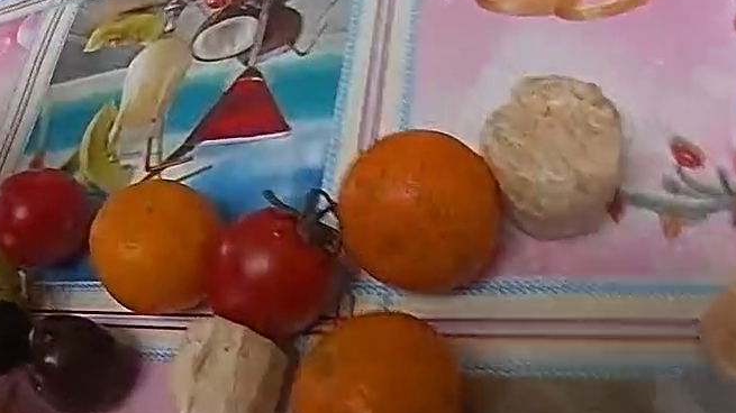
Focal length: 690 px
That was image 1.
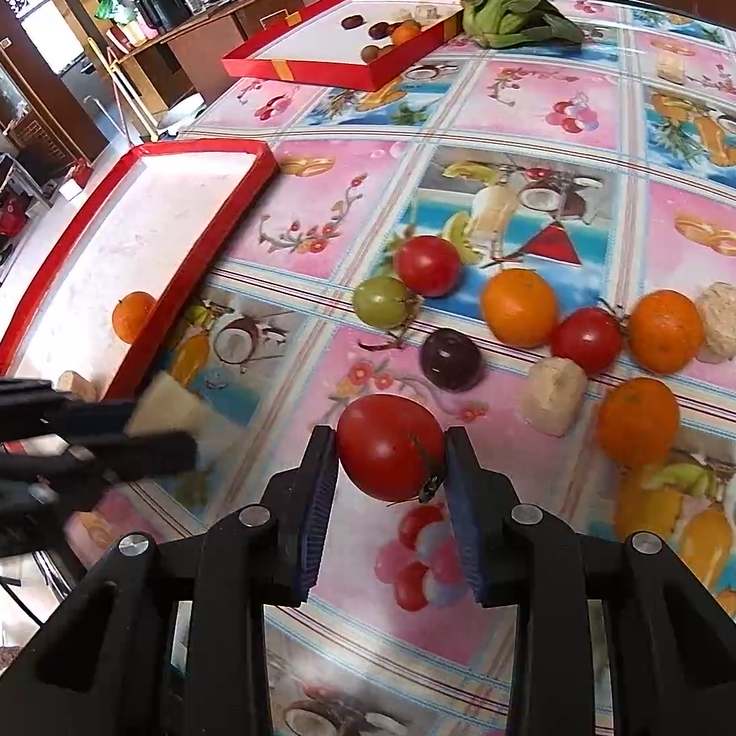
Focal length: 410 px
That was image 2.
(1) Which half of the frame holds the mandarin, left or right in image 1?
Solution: Left
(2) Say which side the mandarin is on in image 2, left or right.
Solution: Right
